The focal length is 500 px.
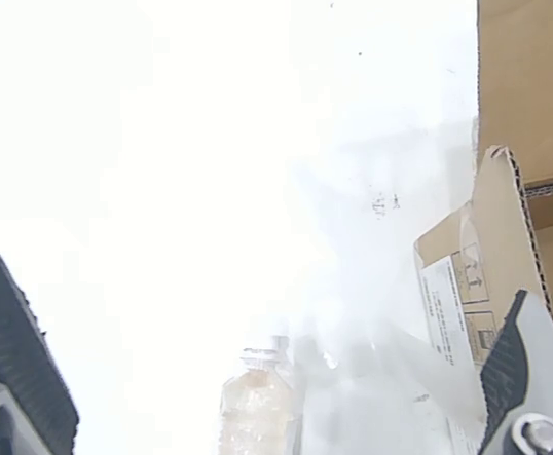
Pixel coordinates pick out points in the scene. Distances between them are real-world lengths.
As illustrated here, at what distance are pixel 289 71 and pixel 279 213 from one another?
0.452 feet

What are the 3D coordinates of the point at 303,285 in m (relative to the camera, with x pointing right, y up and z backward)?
(0.024, -0.051, -0.430)

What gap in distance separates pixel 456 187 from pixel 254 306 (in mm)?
209

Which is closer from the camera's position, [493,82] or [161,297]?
[493,82]

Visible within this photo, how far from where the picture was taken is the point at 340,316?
422 millimetres

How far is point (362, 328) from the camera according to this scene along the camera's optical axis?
41.9 cm

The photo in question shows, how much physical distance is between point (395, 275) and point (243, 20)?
0.284 meters

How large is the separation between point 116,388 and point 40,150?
23.5 centimetres

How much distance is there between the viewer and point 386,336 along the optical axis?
41.7 centimetres

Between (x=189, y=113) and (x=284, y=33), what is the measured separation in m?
0.119

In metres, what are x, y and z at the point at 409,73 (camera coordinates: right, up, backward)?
(0.123, 0.142, -0.469)

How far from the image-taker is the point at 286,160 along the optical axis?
45.8 centimetres

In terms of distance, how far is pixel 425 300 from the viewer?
404mm

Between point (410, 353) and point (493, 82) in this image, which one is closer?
point (493, 82)

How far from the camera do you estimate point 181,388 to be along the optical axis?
16.17 inches

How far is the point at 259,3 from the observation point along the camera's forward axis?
49.2 cm

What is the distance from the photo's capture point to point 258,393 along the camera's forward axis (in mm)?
398

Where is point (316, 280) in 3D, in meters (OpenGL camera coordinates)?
(0.035, -0.047, -0.430)

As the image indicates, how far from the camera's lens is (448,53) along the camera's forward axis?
0.470m

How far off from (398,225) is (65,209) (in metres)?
0.303
